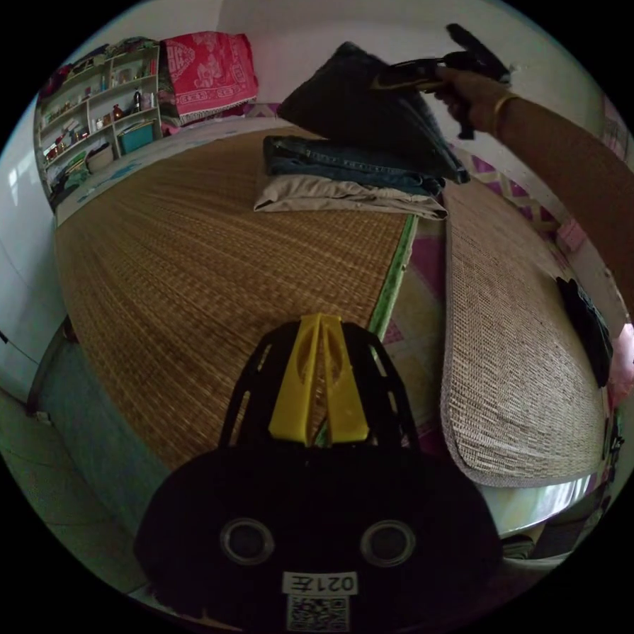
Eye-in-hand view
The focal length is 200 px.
<question>Would you say the spot at pixel (448, 260) is behind the spot at pixel (469, 427), depth-wise, from the camera's view? (Y/N)</question>
<answer>Y</answer>
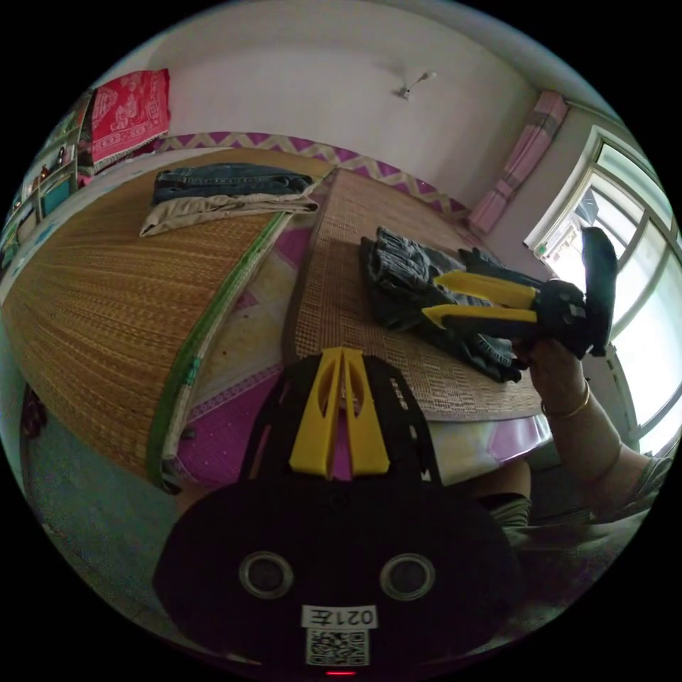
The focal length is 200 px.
<question>Would you say the spot at pixel (229, 339) is behind the spot at pixel (300, 398), depth-wise, from the camera's view? (Y/N)</question>
<answer>Y</answer>
